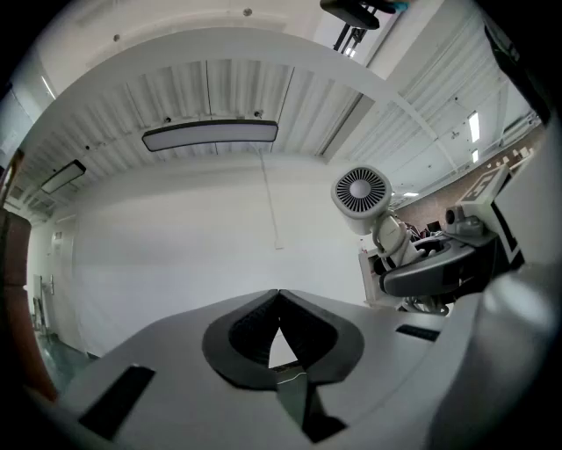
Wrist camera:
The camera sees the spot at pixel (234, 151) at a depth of 138 cm.
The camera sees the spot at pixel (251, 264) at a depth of 102 cm.
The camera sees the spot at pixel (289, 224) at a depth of 119 cm.
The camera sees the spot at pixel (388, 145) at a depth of 146 cm.
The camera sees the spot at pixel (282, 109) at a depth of 107 cm.
